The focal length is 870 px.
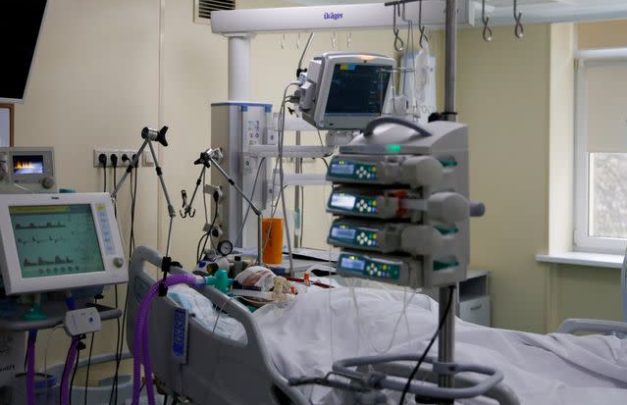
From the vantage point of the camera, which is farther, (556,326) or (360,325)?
(556,326)

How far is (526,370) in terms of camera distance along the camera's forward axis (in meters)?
2.72

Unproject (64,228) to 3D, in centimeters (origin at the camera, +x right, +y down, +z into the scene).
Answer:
(-90, 10, 316)

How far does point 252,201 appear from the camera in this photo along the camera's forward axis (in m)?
4.35

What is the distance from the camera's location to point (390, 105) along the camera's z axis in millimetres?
3915

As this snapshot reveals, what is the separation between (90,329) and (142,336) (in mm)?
180

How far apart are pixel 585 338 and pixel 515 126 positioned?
366 cm

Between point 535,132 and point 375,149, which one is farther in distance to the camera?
point 535,132

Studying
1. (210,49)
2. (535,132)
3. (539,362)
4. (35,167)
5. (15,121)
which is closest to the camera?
(539,362)

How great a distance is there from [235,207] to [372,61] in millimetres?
1108

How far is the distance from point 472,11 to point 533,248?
274cm

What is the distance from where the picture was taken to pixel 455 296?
209 cm

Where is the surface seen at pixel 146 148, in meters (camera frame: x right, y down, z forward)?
(-0.90, -0.29, 4.68)

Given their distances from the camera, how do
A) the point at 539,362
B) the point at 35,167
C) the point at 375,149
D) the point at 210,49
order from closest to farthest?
the point at 375,149 < the point at 539,362 < the point at 35,167 < the point at 210,49

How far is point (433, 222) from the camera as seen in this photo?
1.95 meters

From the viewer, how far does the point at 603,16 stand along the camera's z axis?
5.95 metres

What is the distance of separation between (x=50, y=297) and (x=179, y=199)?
5.94 feet

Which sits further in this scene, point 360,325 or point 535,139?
point 535,139

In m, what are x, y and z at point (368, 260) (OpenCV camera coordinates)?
(0.12, 0.13, 1.97)

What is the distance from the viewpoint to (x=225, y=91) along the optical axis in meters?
5.21

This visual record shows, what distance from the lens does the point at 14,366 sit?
3226 mm

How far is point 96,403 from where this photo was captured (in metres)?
4.49

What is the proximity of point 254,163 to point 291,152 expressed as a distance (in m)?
0.43
